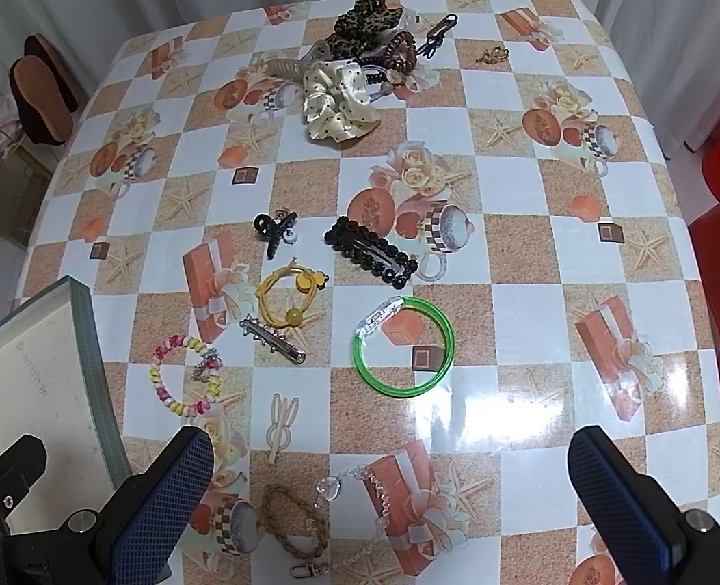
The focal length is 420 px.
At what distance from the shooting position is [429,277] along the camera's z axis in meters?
0.341

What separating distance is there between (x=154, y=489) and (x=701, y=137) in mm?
1466

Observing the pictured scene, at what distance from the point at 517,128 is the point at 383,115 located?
14.0cm

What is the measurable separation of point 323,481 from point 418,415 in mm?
88

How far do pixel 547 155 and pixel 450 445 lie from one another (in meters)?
0.290

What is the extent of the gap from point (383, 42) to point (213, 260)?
30.7cm

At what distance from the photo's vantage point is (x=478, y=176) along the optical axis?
1.217 ft

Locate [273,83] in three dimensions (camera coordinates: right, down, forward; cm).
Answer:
(-10.4, -24.6, 44.7)

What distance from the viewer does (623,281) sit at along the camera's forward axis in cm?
31.8

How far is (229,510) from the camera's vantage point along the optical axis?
0.291 metres

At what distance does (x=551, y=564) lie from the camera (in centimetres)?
24.8

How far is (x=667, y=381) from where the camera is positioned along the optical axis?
0.280 metres

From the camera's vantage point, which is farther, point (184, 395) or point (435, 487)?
point (184, 395)

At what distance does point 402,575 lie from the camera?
0.856 feet

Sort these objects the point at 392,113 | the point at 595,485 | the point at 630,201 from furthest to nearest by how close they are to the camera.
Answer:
the point at 392,113 > the point at 630,201 > the point at 595,485

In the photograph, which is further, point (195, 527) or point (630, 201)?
point (630, 201)

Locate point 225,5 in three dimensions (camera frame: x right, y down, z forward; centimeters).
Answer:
(-27.3, -56.5, 65.9)

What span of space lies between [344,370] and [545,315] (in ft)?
0.552

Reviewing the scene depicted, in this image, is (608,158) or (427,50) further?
(427,50)

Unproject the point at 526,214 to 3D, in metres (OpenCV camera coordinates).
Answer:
(0.148, -0.072, 0.353)

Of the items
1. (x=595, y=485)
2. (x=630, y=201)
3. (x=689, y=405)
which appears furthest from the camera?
(x=630, y=201)

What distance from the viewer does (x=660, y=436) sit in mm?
266

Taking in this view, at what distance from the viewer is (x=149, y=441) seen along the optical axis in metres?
0.317
